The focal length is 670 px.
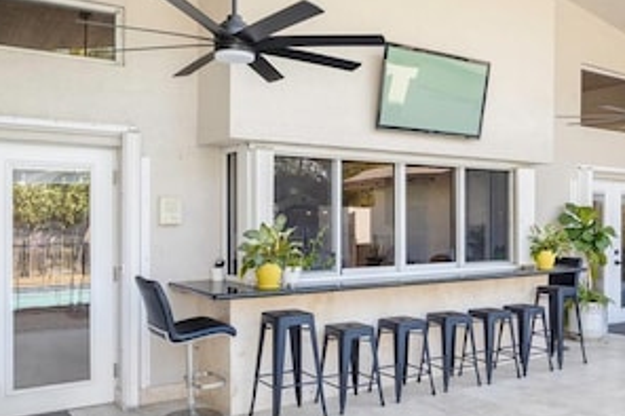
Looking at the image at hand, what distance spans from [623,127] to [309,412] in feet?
19.5

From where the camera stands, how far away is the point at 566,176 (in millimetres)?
7791

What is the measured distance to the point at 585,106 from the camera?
8.15 metres

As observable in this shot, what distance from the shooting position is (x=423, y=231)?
6.05 meters

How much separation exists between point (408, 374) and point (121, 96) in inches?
127

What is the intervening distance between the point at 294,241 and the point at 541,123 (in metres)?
2.77

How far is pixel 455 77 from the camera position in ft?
19.0

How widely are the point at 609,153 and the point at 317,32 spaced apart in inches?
189

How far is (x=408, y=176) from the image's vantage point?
234 inches

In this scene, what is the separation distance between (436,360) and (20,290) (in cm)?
345

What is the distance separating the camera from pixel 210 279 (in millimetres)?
5356

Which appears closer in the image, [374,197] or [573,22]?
[374,197]

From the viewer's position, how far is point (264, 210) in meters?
5.19

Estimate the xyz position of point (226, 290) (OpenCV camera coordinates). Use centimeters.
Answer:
(-59, 58, 480)

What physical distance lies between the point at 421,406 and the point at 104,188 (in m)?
2.87

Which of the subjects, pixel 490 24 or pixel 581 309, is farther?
pixel 581 309

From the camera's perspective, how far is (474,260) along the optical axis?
6353mm

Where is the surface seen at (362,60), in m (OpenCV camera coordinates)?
(0.41, -1.19, 5.44)

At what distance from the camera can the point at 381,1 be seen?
5.49 m

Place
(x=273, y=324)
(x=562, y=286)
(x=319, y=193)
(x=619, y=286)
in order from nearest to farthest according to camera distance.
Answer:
(x=273, y=324)
(x=319, y=193)
(x=562, y=286)
(x=619, y=286)

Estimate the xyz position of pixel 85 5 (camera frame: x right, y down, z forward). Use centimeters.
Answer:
(-161, -145, 499)

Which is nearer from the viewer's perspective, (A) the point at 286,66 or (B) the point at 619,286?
(A) the point at 286,66

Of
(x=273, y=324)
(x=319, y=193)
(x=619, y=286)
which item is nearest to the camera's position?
(x=273, y=324)
